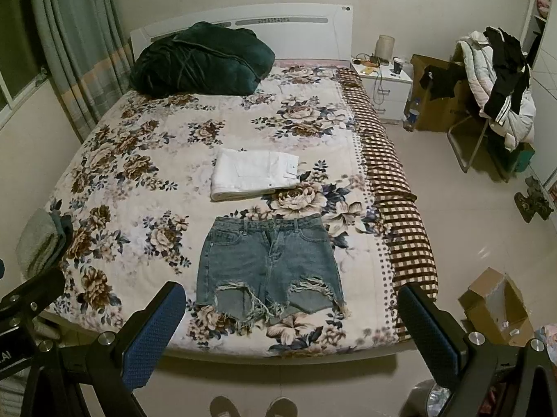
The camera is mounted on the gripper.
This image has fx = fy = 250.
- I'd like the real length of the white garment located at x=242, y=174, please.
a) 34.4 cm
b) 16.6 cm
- a
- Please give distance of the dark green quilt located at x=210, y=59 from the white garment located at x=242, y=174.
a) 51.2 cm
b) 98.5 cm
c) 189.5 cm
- b
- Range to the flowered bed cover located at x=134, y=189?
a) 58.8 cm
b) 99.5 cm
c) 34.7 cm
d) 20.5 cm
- b
